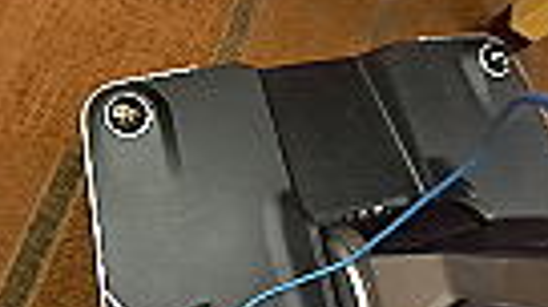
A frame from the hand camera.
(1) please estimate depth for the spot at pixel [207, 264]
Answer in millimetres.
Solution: 401mm
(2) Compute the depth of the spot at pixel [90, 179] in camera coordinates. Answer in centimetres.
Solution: 41.2cm
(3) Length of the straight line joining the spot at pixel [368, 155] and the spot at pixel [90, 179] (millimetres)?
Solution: 353mm
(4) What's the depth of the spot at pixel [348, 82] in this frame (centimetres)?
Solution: 55.2cm
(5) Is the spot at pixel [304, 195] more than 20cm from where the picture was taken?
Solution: Yes
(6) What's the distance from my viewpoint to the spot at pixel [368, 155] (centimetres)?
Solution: 50.7cm
